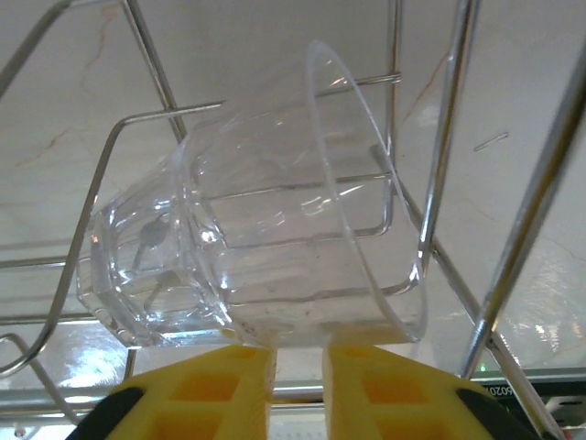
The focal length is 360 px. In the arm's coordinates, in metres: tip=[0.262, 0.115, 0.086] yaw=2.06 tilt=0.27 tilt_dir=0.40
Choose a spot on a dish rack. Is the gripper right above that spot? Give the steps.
Dish rack: at (464, 27)
Spot straight below the gripper: (300, 181)
Gap right in the picture ~ 0.049 m
Gap up in the picture ~ 0.060 m
Picture right, in the arm's axes = (cos(yaw), sin(yaw)) = (cos(2.06), sin(2.06)) = (-0.470, 0.883)
Picture up, in the arm's axes = (-sin(yaw), cos(yaw)) = (-0.883, -0.470)
Move = gap right * picture right + gap up * picture up = 0.049 * (-0.470, 0.883) + 0.060 * (-0.883, -0.470) = (-0.076, 0.015) m
Goal = tip + move = (0.262, 0.115) + (-0.076, 0.015) = (0.186, 0.130) m
Length of the move = sqrt((-0.076)**2 + 0.015**2) = 0.077 m
Lined up (within 0.02 m)? 0.077 >= 0.02, so no
